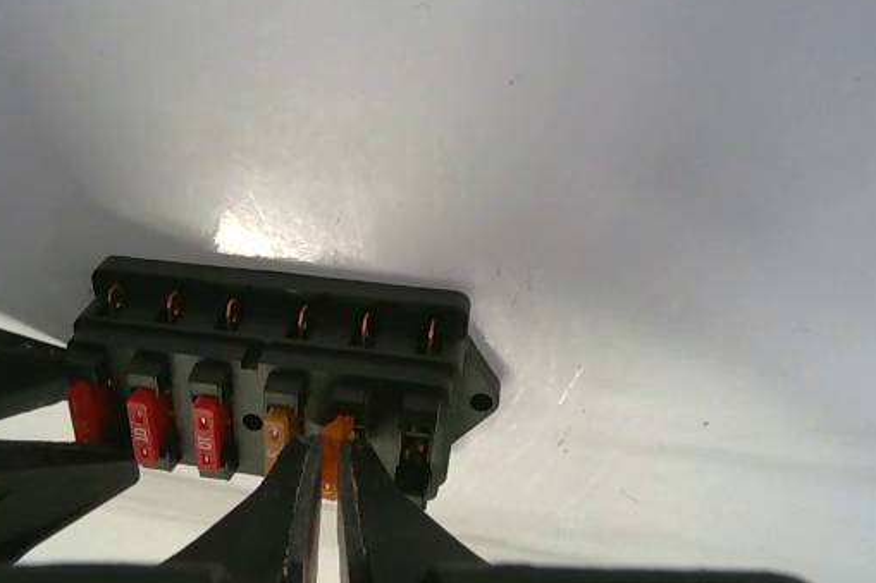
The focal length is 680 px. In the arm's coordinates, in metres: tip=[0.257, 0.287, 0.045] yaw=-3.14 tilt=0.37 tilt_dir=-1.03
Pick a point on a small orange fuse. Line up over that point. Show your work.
Small orange fuse: at (339, 430)
Where the gripper would land: (325, 425)
Offset right in the image ≈ 0.005 m
Offset up in the image ≈ 0.007 m
Image right, in the arm's axes = (cos(yaw), sin(yaw)) = (cos(-3.14), sin(-3.14)) = (-1.000, -0.002)
Image up, in the arm's axes = (-sin(yaw), cos(yaw)) = (0.002, -1.000)
Move = offset right * image right + offset up * image up = 0.005 * (-1.000, -0.002) + 0.007 * (0.002, -1.000) = (-0.005, -0.007) m
New position = tip + move = (0.257, 0.287) + (-0.005, -0.007) = (0.252, 0.280) m
Distance to move = sqrt((-0.005)^2 + (-0.007)^2) = 0.009 m
Lined up already (within 0.02 m)? 0.009 < 0.02, so yes
